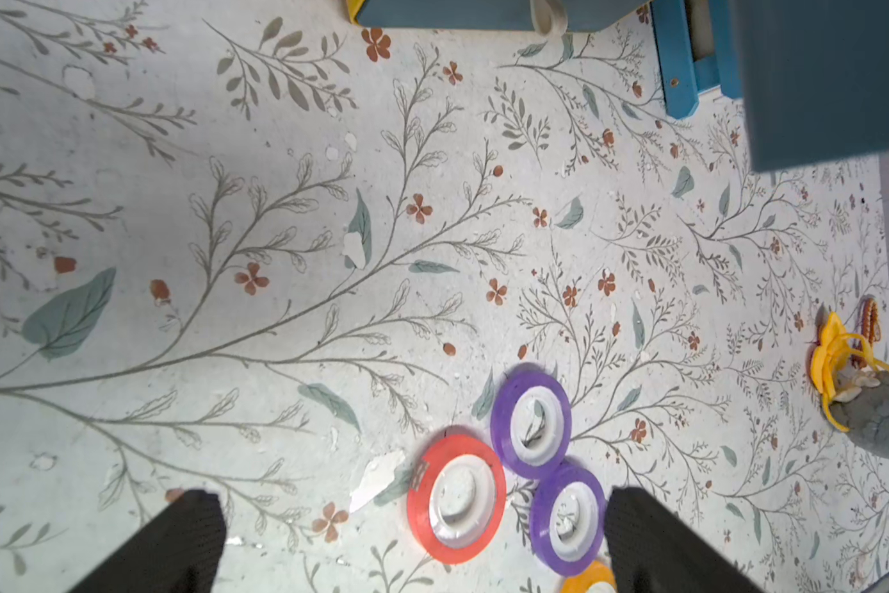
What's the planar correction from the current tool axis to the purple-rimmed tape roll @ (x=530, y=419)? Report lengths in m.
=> Shift 0.059 meters to the right and 0.092 meters down.
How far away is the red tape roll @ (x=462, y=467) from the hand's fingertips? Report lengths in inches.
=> About 5.0 inches straight-line.
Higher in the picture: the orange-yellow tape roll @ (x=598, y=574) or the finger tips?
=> The finger tips are higher in the picture.
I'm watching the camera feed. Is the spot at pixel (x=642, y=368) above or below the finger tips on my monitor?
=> The spot at pixel (x=642, y=368) appears above the finger tips in the frame.
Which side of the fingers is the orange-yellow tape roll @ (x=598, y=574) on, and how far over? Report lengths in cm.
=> Maybe 10.3 centimeters to the right.
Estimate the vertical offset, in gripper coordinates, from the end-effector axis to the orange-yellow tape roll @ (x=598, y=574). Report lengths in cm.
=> The up/down offset of the orange-yellow tape roll @ (x=598, y=574) from the tool axis, in gripper coordinates, is 18.0 centimeters down.
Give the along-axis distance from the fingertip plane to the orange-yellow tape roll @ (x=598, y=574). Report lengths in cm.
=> The orange-yellow tape roll @ (x=598, y=574): 8.9 centimeters.
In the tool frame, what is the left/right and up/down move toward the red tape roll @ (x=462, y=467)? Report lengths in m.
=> The alignment correction needed for the red tape roll @ (x=462, y=467) in the tool frame is 0.018 meters to the right and 0.092 meters down.
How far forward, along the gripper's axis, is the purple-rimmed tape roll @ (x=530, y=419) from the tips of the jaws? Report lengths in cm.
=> Around 11.7 centimeters forward.
